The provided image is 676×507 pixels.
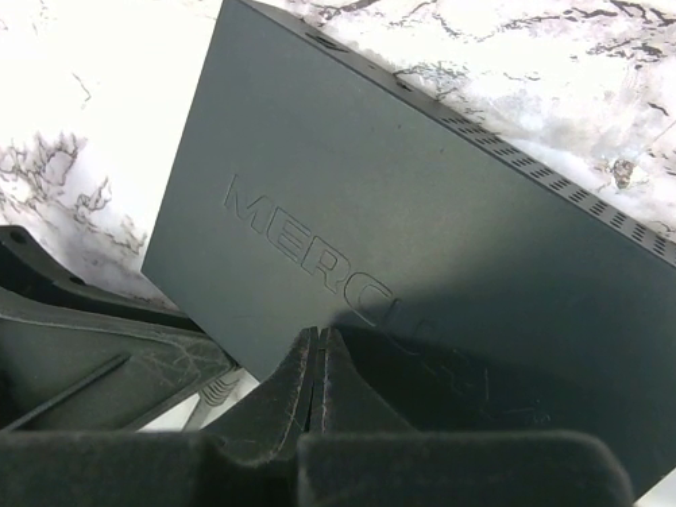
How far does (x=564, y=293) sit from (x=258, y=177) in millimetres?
88

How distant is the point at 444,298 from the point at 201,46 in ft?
0.416

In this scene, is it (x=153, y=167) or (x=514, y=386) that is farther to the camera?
(x=153, y=167)

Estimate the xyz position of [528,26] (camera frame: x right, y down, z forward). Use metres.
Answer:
(0.047, -0.056, 0.131)

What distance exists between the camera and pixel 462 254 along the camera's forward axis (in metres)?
0.124

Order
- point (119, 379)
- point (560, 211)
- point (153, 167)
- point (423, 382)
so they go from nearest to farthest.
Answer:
point (560, 211)
point (423, 382)
point (119, 379)
point (153, 167)

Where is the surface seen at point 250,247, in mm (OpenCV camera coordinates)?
(-26, -2, 161)

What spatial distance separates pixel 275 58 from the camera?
14.3cm

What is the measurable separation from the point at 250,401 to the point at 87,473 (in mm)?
62

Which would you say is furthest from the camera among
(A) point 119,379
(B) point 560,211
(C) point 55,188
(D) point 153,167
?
(C) point 55,188

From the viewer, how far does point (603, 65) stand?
124 mm

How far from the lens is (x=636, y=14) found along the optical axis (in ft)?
0.391

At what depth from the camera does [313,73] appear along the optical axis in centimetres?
13.8

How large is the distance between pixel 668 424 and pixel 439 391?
50mm

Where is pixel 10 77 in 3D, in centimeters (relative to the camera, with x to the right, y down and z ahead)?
(-15.8, -8.5, 25.7)

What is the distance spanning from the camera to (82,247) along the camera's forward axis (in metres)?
0.252

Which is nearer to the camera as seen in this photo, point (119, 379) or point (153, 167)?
point (119, 379)

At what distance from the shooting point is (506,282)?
11.9 cm

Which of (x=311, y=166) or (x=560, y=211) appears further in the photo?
(x=311, y=166)

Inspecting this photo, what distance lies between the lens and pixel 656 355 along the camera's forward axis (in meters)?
0.106

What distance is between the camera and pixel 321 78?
0.137m

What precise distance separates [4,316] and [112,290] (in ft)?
0.252

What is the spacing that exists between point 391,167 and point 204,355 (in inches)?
3.79
